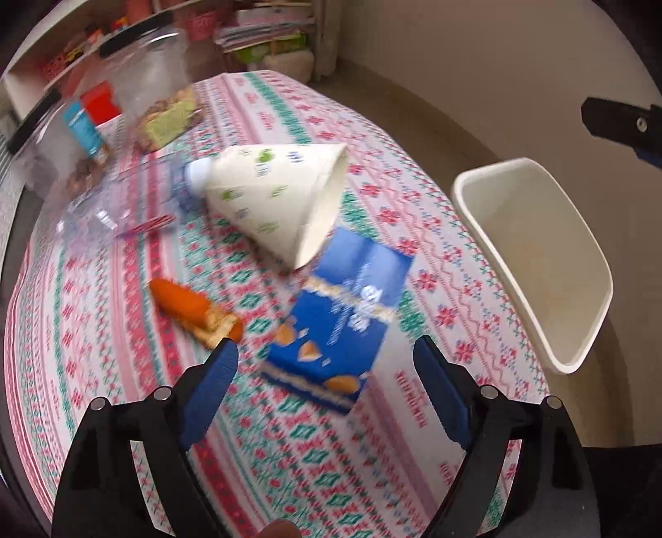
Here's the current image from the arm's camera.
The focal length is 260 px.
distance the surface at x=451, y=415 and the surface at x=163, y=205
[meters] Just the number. 0.215
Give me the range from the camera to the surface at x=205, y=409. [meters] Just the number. 0.073
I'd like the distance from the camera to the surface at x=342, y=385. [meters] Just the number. 0.133
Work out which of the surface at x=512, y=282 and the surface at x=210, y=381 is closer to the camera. surface at x=210, y=381
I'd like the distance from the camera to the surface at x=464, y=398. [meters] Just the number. 0.065
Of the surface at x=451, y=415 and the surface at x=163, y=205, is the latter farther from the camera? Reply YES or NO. YES
